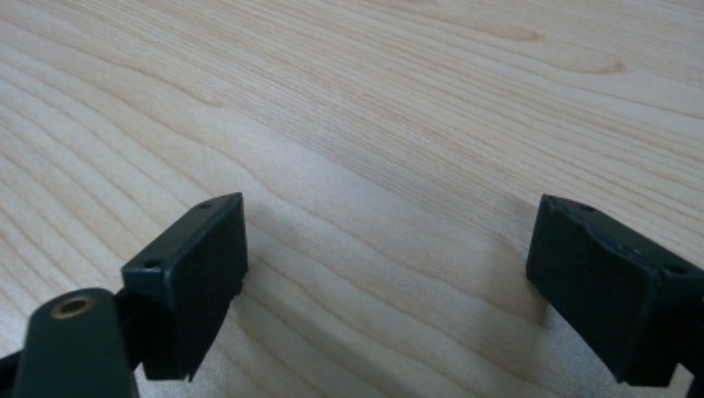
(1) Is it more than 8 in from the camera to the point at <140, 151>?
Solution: no
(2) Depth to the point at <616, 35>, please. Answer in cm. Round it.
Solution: 15 cm
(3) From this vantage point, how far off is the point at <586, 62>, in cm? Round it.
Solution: 14 cm
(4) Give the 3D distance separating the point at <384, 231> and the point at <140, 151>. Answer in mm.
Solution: 87 mm
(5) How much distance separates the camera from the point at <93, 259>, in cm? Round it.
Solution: 11 cm
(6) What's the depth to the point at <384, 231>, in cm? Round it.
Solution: 11 cm
